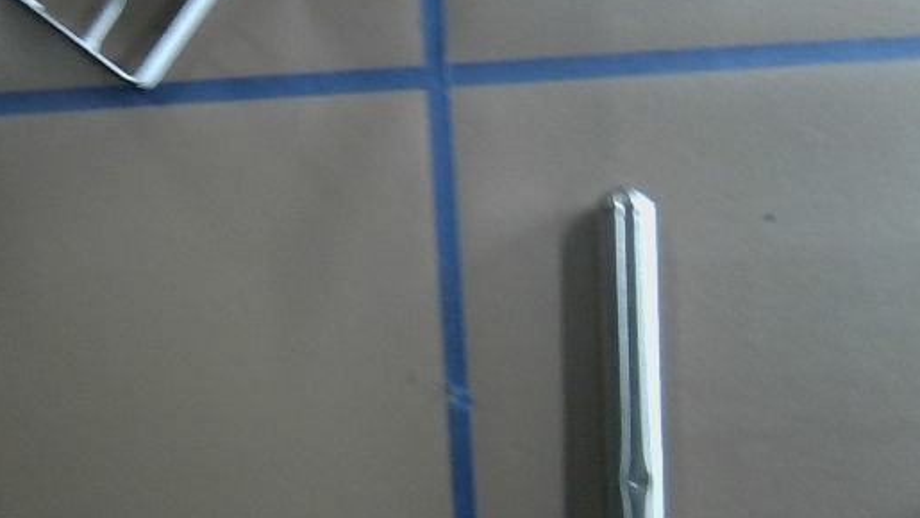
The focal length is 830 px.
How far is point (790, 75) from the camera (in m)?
0.35
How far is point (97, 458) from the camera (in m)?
0.37
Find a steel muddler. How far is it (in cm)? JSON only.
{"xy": [635, 467], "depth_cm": 35.1}
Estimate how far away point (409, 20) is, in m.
0.35
